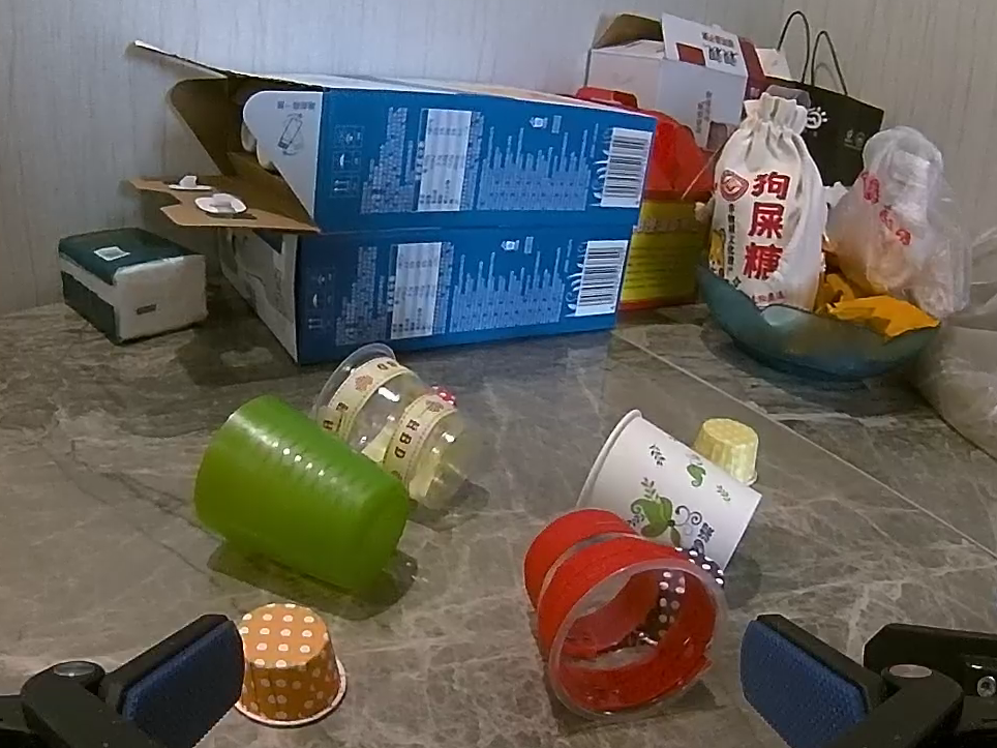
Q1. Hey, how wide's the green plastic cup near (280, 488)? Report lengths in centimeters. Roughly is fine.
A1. roughly 6 centimeters

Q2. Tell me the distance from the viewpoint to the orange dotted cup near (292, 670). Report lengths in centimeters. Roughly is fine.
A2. roughly 28 centimeters

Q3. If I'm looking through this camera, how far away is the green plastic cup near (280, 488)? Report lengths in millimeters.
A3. roughly 335 millimeters

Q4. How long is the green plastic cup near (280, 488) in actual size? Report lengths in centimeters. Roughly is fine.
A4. roughly 10 centimeters

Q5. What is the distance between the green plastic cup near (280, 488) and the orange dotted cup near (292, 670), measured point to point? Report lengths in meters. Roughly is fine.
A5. roughly 0.09 meters

